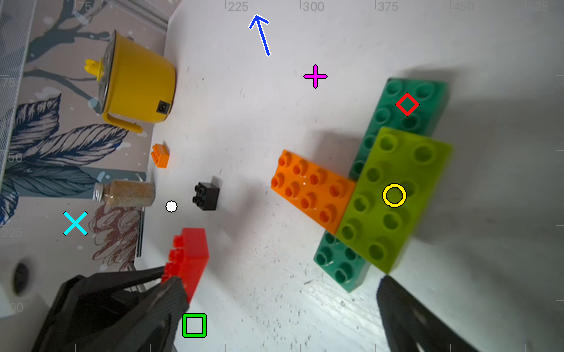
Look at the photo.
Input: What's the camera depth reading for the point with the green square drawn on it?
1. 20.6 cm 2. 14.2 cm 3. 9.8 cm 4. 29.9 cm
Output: 4.
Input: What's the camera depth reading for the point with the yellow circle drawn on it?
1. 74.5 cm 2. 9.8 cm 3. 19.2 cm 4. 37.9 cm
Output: 2.
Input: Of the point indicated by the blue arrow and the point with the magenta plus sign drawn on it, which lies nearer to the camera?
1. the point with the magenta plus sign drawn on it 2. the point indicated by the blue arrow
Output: 1.
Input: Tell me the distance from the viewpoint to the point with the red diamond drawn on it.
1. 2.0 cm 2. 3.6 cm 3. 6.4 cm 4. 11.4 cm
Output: 4.
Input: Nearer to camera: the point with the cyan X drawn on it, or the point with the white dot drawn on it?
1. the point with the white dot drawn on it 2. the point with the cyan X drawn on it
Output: 1.
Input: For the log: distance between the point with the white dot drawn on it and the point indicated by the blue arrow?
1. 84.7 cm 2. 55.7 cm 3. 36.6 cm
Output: 3.
